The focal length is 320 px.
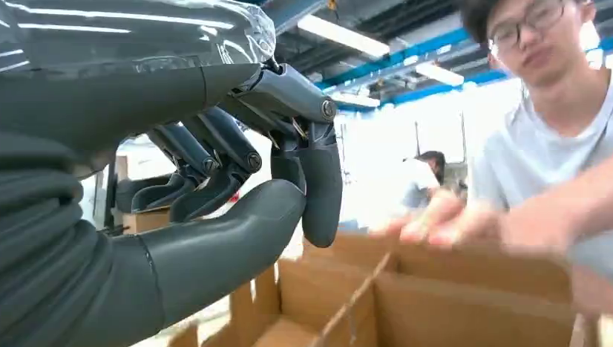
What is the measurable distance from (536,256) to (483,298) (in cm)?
3.2

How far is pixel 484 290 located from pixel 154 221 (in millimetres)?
1002

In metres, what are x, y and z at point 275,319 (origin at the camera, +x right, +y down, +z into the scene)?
(-0.025, 0.119, 0.258)

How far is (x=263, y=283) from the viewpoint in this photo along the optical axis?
25.5 cm

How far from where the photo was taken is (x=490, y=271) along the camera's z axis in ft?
0.544

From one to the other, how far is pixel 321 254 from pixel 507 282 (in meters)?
0.132

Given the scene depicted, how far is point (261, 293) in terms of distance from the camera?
0.829 feet

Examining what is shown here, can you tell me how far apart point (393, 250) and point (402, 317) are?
0.043 metres

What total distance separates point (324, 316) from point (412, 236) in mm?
88

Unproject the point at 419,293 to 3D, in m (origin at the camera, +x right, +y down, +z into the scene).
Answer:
(0.062, 0.066, 0.173)

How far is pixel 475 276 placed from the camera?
0.562 feet

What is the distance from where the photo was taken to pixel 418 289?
0.174m

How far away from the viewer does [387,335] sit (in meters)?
0.190

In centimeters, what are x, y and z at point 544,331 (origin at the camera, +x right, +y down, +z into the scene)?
(10.1, 6.7, 13.3)

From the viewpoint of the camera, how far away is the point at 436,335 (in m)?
0.167

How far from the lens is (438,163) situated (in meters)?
2.250

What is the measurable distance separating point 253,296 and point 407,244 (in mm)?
126

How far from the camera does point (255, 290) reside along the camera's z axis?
25.0 centimetres
